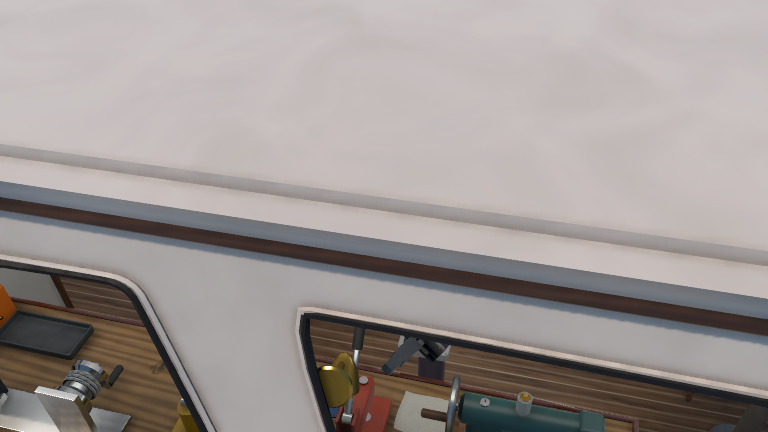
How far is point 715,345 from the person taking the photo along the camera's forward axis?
0.979 metres

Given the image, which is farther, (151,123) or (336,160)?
(151,123)

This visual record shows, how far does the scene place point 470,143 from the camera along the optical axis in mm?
1179

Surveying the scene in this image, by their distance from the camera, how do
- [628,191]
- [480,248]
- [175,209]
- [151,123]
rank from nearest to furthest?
1. [480,248]
2. [628,191]
3. [175,209]
4. [151,123]

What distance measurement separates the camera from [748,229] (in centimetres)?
99.2

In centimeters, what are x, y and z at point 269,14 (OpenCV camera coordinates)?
(-29.4, -51.7, 161.3)

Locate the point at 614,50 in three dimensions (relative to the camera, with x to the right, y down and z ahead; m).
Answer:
(0.521, -0.374, 1.421)

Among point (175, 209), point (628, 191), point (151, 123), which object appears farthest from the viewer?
point (151, 123)

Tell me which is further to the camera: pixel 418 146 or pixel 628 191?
pixel 418 146

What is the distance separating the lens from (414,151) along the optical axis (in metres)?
1.166

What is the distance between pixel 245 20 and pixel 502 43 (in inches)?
25.47

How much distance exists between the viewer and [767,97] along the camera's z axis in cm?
126.2

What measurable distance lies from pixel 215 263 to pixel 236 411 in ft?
0.974

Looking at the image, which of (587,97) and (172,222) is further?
(587,97)

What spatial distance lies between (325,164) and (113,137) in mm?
436

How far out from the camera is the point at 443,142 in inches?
46.60

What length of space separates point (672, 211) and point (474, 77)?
518 mm

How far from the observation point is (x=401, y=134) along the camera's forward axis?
47.51 inches

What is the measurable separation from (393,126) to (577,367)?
21.83 inches

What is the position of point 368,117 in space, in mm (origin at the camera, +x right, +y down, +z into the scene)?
(-31, -196, 1253)

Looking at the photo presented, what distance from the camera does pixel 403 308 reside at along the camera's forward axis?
1.083m

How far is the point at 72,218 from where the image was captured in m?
1.187

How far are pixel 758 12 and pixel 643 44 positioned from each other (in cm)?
35.3
